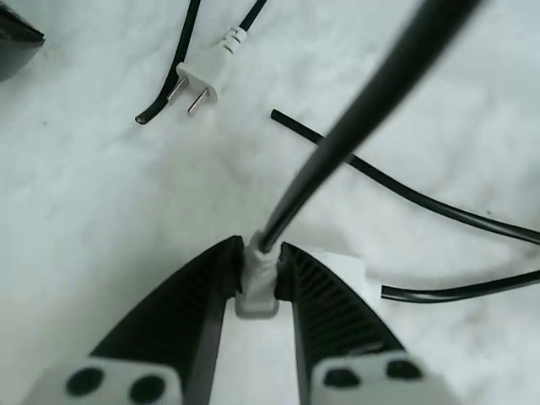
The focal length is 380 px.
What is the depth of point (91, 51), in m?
0.201
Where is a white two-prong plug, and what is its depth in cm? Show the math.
Pixel: (205, 73)
Edges: (189, 60), (227, 77)
Span in pixels = √((227 − 189)² + (77 − 60)²) = 42 px
Physical span ≈ 2.1 cm
Distance from the camera = focal length × physical span ÷ span in pixels = 380 × 2.1 ÷ 42 = 19.0 cm
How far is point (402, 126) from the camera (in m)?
0.184
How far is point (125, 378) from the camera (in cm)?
7.4
